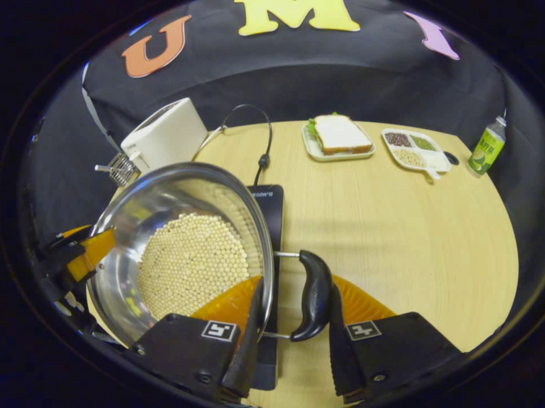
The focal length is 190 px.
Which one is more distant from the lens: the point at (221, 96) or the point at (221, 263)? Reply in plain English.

Farther: the point at (221, 96)

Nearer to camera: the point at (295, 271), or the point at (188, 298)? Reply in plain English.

Looks like the point at (188, 298).

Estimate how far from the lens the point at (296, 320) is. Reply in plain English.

Roughly 18.7 cm.

